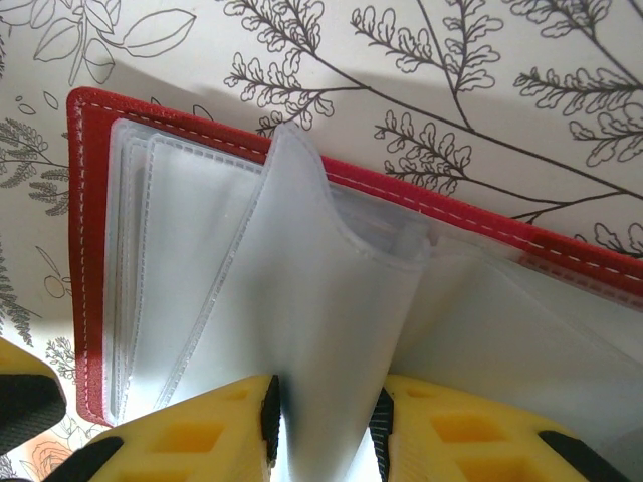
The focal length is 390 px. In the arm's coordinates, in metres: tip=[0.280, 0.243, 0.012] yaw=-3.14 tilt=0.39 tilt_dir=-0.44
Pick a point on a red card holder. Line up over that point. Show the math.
Red card holder: pixel (610, 273)
Where the gripper would land: (329, 390)
Error right in the image ≈ 0.051 m
Error up in the image ≈ 0.035 m
Image right, in the arm's axes = (cos(yaw), sin(yaw)) = (cos(-3.14), sin(-3.14)) = (-1.000, -0.002)
Image up, in the arm's axes = (-sin(yaw), cos(yaw)) = (0.002, -1.000)
Move = error right × image right + error up × image up = 0.051 × (-1.000, -0.002) + 0.035 × (0.002, -1.000) = (-0.051, -0.035) m
New position = tip + move = (0.280, 0.243) + (-0.051, -0.035) = (0.229, 0.208) m
Distance to move = √((-0.051)² + (-0.035)²) = 0.062 m
Lined up before moving (within 0.02 m)? 0.062 ≥ 0.02, so no
